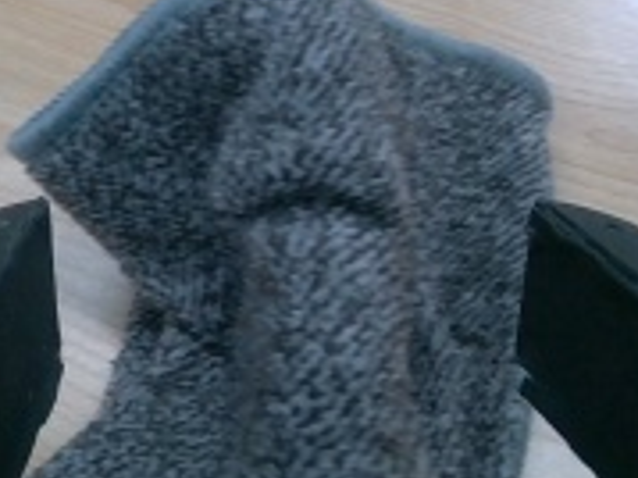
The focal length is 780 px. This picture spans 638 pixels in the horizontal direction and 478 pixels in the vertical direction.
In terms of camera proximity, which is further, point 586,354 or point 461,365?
point 461,365

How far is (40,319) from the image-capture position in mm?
89

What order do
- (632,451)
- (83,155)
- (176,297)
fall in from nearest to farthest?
(632,451)
(83,155)
(176,297)

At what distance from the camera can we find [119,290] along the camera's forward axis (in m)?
0.172

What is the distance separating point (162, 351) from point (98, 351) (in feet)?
0.061

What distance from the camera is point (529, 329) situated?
0.099m

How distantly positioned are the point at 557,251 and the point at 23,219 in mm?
63

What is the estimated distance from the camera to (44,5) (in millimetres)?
211

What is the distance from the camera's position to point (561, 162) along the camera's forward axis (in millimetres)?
191

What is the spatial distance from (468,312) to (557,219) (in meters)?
0.072

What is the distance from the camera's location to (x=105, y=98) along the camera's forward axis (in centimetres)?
11.6

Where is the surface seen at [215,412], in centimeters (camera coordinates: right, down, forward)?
(-1.9, 3.1, 14.1)

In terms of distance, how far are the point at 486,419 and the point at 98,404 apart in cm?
7.8

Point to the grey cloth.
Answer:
(311, 315)

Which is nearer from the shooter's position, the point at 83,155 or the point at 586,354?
the point at 586,354

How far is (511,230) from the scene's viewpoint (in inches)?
6.86

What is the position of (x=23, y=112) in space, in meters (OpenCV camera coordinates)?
(-0.078, -0.033, 0.195)

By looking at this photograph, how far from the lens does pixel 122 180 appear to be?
0.132 metres
